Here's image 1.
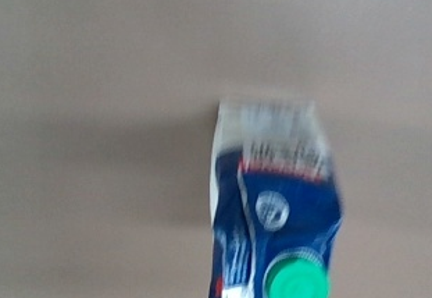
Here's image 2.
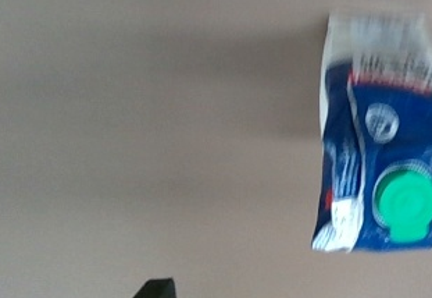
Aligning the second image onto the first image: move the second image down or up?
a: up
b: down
b
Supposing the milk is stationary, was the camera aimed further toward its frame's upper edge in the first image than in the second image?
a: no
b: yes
b
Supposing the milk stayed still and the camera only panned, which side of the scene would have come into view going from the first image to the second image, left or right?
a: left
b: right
a
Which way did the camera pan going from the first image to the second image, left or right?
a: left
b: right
a
